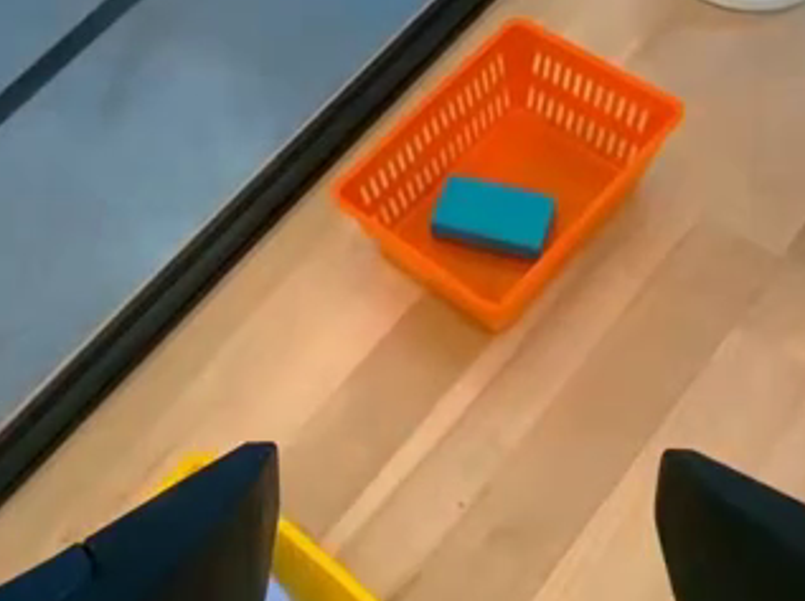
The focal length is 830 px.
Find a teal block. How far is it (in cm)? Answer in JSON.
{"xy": [496, 216], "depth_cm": 43.8}
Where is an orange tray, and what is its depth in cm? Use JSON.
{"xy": [542, 122], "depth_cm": 48.2}
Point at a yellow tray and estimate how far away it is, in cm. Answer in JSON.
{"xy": [311, 579], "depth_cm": 36.2}
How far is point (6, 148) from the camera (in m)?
1.721
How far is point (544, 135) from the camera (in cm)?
48.3
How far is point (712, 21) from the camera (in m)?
0.509
